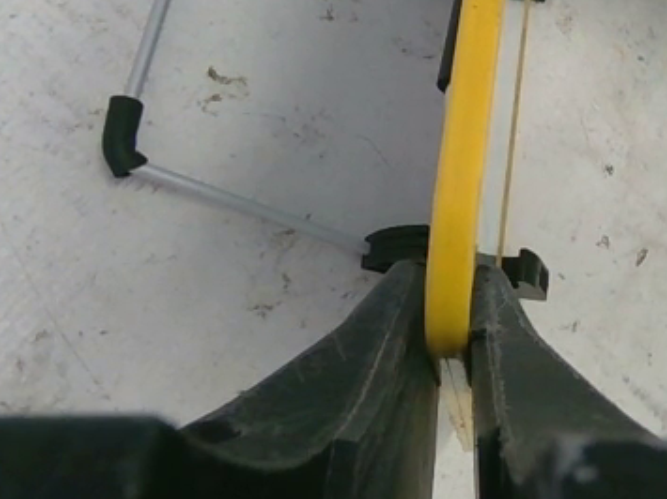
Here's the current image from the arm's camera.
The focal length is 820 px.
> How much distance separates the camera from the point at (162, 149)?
about 29.1 centimeters
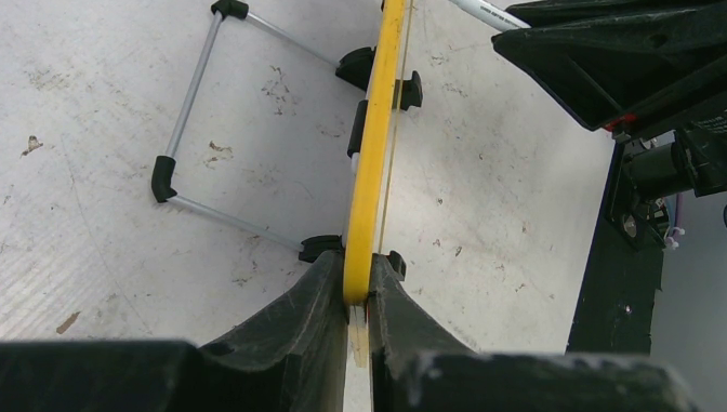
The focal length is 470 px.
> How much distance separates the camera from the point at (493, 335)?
about 38.9 centimeters
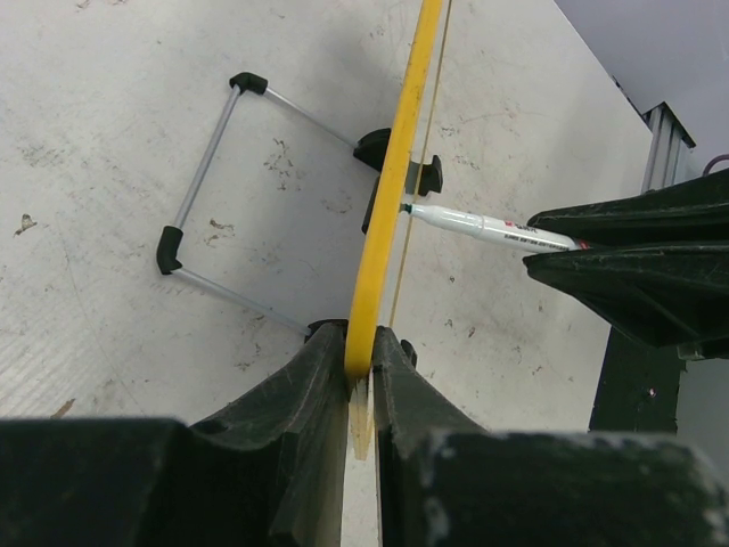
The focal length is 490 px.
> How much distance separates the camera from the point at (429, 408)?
about 8.3 centimeters
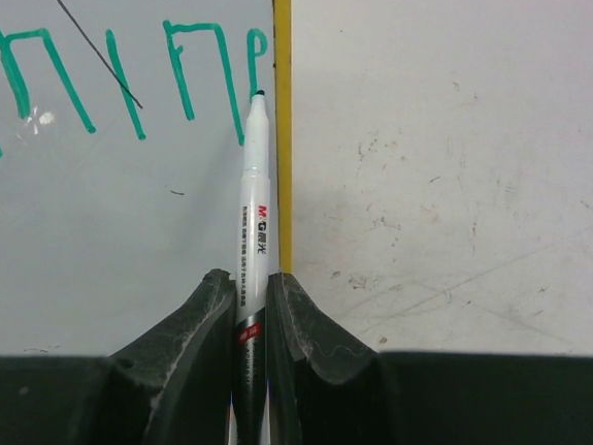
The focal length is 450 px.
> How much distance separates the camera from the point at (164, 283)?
about 18.3 centimeters
